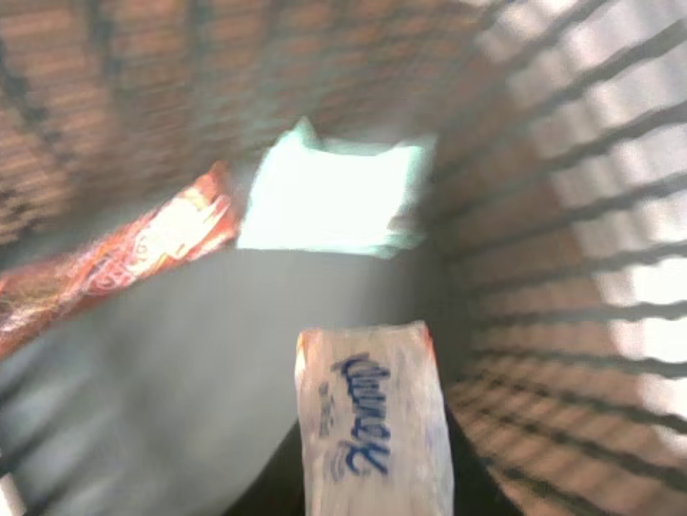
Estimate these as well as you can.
Question: Does the surface at 531,337 fall at a range of less than 6 in from the camera? Yes or no?
Answer: no

Question: dist the surface at 49,331 to the surface at 314,393?
Answer: 12.2 in

Question: The surface at 291,459 is how far from the camera?
Answer: 2.7 in

Question: Which object has the greater depth, the surface at 473,245 or the surface at 49,331?
Answer: the surface at 473,245

Question: How far apart, point to point, are the surface at 347,373 and the surface at 580,39?
Answer: 10.1 in

Question: Which is farther out, the surface at 347,373 or the surface at 580,39?
Answer: the surface at 580,39

Question: Distance, the surface at 531,337 to the surface at 291,459?
Answer: 12.9 in

Question: What's the z-distance of the surface at 314,393 from the camera?
Answer: 3.1 in

